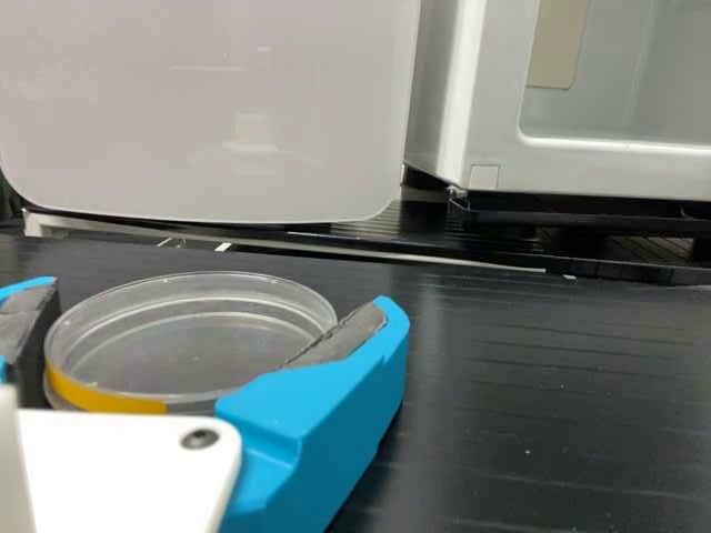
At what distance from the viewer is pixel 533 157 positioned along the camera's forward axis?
326 mm

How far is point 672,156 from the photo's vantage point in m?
0.327
